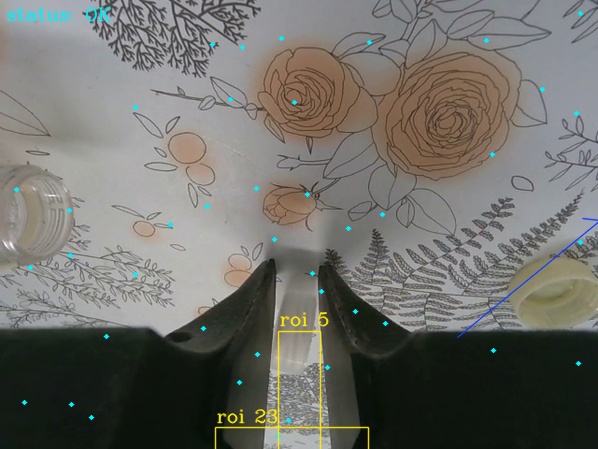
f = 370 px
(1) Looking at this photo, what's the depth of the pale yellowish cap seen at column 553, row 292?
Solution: 14.5 cm.
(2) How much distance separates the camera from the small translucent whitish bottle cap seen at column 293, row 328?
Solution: 17.4 cm.
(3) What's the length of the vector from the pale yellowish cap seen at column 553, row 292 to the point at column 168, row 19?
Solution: 16.5 cm.
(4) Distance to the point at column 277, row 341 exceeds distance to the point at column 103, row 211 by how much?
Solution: 4.3 cm.
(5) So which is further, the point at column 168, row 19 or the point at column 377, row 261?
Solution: The point at column 377, row 261.
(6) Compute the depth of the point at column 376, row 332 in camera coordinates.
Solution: 7.8 cm.
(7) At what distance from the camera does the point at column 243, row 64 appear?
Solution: 10.1 cm.
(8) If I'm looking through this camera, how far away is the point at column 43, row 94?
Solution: 11.0 cm.
